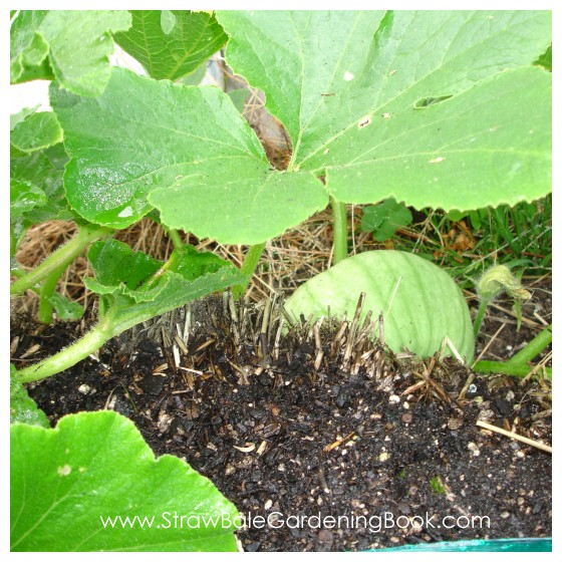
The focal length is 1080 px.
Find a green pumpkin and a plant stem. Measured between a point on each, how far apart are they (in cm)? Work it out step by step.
Green pumpkin: at (392, 298), depth ≈ 127.8 cm
Plant stem: at (69, 353), depth ≈ 116.3 cm
Difference in the image plane ≈ 36.3 cm
Depth difference = 127.8 − 116.3 = 11.5 cm
Distance = √(difference in the image plane² + depth difference²) = √(36.3² + 11.5²) = 38.1 cm
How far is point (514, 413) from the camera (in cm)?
121.6
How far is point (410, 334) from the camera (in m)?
1.278
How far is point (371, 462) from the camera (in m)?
1.171
